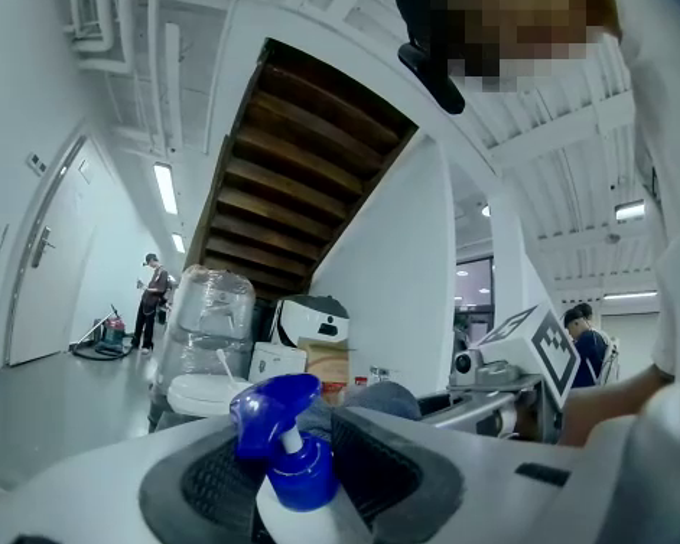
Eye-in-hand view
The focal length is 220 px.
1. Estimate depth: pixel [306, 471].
Roughly 0.07 m.
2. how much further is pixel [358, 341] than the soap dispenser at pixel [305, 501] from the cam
Roughly 1.62 m.
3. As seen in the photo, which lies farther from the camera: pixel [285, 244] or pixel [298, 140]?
Pixel [285, 244].
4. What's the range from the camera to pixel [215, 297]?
Roughly 1.23 m.
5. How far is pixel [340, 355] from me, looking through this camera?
Roughly 1.31 m.
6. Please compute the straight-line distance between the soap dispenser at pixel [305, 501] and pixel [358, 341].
Roughly 1.69 m.
